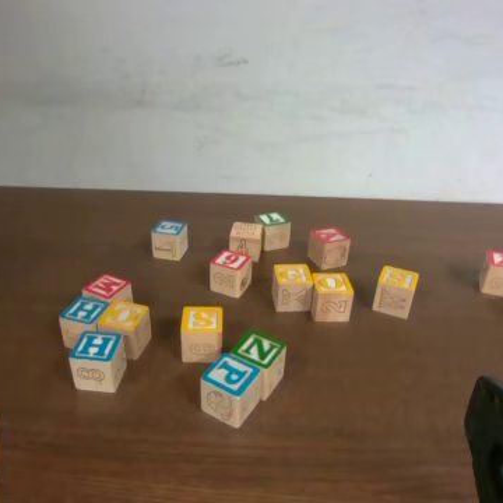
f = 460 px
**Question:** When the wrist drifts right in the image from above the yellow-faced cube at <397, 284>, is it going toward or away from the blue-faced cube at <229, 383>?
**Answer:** away from

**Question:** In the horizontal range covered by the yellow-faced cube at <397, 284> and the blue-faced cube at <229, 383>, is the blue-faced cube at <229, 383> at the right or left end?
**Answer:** left

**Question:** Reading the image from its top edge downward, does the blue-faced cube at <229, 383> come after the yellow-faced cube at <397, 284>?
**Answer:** yes

